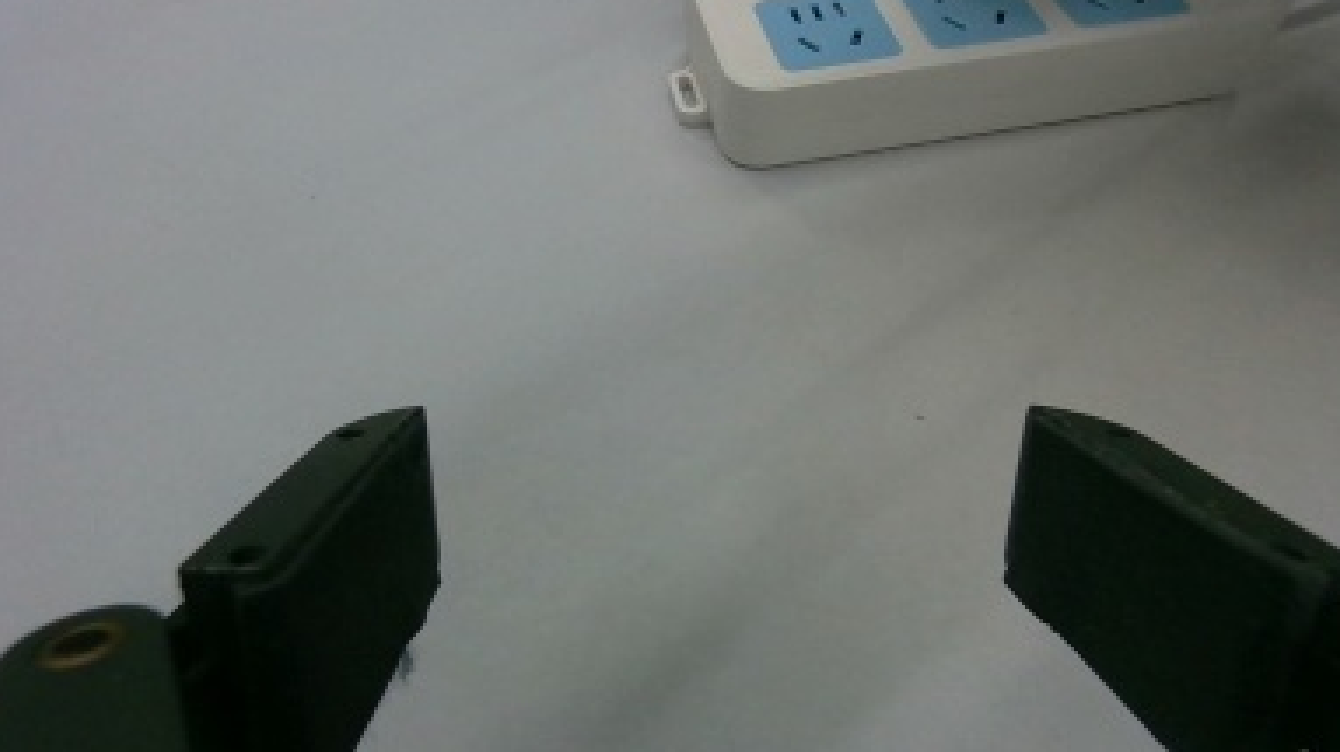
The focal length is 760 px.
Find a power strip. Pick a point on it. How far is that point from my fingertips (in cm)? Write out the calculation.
Where the fingertips would meet: pixel (729, 446), depth: about 11.4 cm
Power strip: pixel (848, 64), depth: about 20.3 cm
Forward = object depth - fingertip depth = 20.3 - 11.4 = 8.9 cm
Right of the fingertips: about 3.9 cm
Down from the fingertips: about -9.6 cm
Straight-line distance = sqrt(forward^2 + right^2 + down^2) = sqrt(8.9^2 + 3.9^2 + (-9.6)^2) = 13.7 cm
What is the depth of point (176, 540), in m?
0.166
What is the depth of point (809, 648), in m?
0.150
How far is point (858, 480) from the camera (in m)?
0.169
